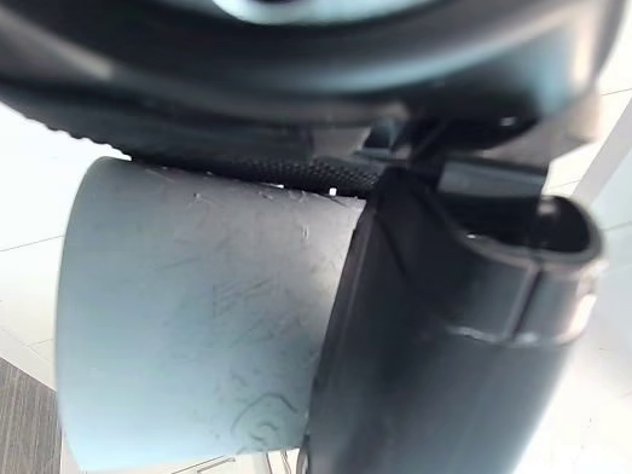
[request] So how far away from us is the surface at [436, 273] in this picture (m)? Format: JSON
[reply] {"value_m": 0.05}
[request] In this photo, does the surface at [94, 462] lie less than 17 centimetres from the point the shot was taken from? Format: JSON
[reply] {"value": true}
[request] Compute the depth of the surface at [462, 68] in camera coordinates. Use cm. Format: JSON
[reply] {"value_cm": 5}
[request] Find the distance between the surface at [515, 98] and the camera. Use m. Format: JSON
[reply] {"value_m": 0.05}
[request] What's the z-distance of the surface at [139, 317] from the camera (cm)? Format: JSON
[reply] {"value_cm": 7}
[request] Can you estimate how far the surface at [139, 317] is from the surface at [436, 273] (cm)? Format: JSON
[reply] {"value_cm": 6}
